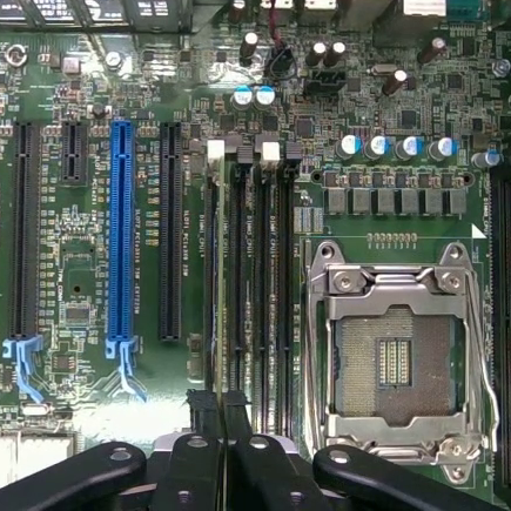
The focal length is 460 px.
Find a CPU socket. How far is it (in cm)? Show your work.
Position in the image: (409, 398)
Endpoints: (303, 360), (486, 363)
Span in the image = √((486 − 303)² + (363 − 360)²) = 183 px
Real span ≈ 7.8 cm
Distance from the camera = focal length × real span / span in the image = 460 × 7.8 / 183 = 19.6 cm
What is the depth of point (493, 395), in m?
0.194
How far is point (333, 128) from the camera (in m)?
0.201
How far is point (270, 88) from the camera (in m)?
0.192
